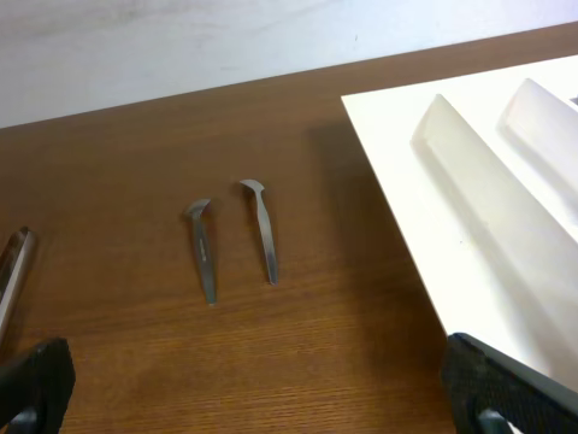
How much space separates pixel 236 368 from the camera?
0.249 m

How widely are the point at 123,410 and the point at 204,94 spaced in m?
0.453

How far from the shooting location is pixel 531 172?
35.3 cm

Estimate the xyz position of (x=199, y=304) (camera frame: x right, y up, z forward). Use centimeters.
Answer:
(-6.8, -6.6, 28.9)

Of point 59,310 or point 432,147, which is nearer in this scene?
point 59,310

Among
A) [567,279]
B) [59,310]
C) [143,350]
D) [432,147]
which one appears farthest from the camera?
[432,147]

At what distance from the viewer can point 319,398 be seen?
0.230 m

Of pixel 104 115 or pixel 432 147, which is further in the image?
pixel 104 115

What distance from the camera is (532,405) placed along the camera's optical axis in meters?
0.068

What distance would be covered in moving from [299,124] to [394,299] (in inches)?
10.33

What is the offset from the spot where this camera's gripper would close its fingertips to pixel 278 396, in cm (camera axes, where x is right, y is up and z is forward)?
(0.2, -7.3, 13.8)

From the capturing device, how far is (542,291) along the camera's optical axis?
0.859 ft

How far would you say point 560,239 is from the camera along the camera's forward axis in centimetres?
24.6

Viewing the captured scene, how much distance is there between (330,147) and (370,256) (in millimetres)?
159

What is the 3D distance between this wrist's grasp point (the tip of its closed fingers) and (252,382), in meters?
0.162

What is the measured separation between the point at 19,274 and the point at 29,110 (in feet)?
1.216

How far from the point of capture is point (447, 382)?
3.83 inches

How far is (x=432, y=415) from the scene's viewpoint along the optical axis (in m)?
0.217

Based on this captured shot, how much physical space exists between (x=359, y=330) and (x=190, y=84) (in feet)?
1.531

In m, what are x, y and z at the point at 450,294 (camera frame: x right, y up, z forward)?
(0.087, -0.042, 0.216)

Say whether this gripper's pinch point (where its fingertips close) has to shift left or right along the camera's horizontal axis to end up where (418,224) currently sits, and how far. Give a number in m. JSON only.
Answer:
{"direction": "right", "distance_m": 0.092}

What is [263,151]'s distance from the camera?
43.5 cm

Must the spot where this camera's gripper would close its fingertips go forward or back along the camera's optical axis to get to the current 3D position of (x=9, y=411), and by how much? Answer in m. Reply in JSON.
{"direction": "back", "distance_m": 0.026}

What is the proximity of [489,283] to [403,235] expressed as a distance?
3.02 inches

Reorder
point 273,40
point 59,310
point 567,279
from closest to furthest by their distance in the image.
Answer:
point 567,279 < point 59,310 < point 273,40

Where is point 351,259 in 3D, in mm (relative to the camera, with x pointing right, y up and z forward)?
(47, -33, 306)

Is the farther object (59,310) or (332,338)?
(59,310)
